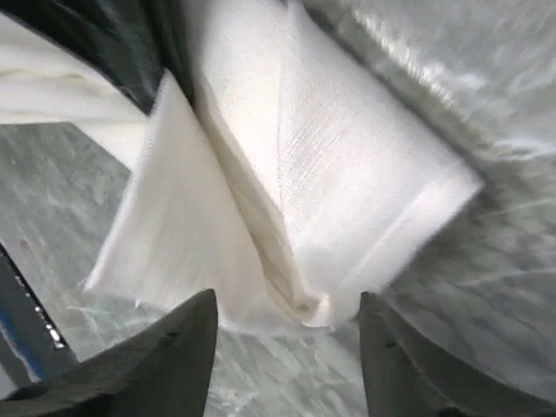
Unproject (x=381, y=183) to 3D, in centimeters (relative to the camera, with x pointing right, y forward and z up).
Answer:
(2.9, 13.8, 0.7)

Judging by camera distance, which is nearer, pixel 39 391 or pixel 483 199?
pixel 39 391

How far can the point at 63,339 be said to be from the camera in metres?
0.350

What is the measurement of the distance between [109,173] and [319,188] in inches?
5.78

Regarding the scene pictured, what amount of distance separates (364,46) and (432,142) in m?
0.038

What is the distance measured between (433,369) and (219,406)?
0.637 ft

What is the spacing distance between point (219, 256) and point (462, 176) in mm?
82

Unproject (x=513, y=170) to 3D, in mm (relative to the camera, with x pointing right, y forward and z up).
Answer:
(65, 135, 11)

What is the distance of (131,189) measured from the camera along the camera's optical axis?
159mm

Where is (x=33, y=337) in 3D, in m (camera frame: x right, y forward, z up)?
(-0.186, 0.381, -0.099)

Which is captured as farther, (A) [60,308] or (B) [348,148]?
(A) [60,308]

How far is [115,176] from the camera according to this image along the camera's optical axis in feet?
0.834

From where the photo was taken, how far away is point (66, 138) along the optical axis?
27.3 centimetres

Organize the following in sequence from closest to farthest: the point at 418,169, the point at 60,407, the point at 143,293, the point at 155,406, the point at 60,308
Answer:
1. the point at 60,407
2. the point at 155,406
3. the point at 418,169
4. the point at 143,293
5. the point at 60,308

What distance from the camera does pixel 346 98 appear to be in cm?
14.4

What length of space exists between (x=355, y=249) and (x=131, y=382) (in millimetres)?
82

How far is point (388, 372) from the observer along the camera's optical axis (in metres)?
0.091

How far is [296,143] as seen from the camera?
0.147m

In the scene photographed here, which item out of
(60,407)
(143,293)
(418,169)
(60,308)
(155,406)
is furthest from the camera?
(60,308)

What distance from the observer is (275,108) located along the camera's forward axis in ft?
0.528

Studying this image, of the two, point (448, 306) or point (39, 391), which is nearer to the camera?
point (39, 391)

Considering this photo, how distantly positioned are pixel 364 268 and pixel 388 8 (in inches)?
2.98

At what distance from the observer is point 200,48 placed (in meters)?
0.177
